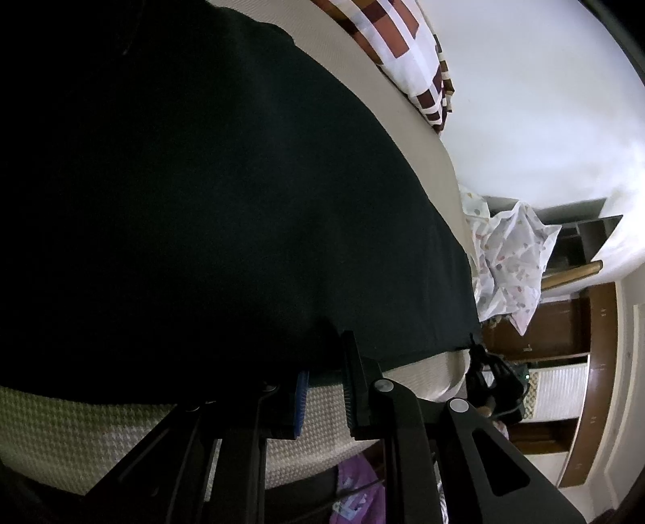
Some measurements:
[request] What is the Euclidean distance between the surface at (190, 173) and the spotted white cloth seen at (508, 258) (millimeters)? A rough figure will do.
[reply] Approx. 1124 millimeters
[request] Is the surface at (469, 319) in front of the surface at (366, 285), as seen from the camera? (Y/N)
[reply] N
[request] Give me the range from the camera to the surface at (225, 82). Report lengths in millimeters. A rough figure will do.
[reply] Approx. 90 millimeters
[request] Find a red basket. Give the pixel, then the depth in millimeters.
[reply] Not found
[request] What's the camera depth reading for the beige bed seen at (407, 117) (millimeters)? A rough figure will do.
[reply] Approx. 352 millimeters
